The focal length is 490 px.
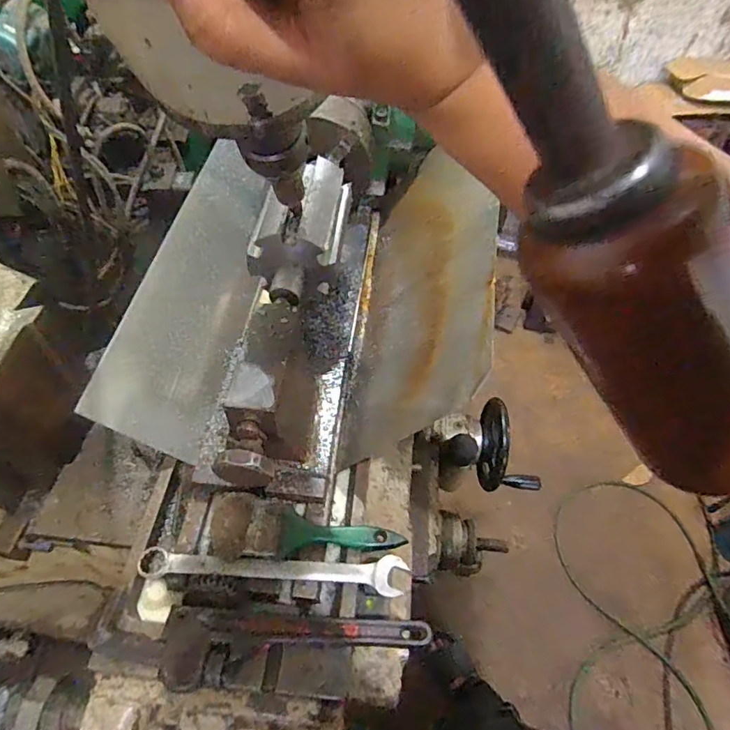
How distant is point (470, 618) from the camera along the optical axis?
58.03 inches

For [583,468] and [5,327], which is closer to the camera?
[5,327]

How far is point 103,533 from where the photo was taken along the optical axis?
2.419ft

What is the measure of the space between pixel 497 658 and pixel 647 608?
51.6 cm

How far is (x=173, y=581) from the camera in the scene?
0.53 metres

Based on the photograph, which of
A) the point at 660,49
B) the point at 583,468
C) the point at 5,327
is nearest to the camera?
the point at 5,327

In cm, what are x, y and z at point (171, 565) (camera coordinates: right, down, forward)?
(-20.9, 21.5, 52.5)

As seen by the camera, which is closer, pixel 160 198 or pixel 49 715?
pixel 49 715

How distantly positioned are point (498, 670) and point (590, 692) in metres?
0.28

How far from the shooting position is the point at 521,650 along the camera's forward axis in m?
1.46

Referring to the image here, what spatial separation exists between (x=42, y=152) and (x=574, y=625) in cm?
189.6

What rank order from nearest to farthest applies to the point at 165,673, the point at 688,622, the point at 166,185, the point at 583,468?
1. the point at 165,673
2. the point at 166,185
3. the point at 688,622
4. the point at 583,468

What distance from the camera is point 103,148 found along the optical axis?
1.25 meters

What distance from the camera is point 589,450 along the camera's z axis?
182.0cm

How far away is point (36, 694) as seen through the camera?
0.48 m

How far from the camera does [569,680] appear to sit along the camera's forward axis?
143.0 cm

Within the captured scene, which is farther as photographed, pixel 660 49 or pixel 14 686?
pixel 660 49

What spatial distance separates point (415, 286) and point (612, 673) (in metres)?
1.44

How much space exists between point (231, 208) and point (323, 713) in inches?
29.13

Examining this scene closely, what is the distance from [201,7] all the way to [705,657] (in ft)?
6.46

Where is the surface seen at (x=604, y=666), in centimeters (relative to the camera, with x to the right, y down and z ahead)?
(71.1, 89.7, 145.6)

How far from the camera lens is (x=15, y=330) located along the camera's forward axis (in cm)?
66.1

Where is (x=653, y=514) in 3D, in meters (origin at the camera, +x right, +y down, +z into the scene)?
(0.987, 0.512, 1.675)
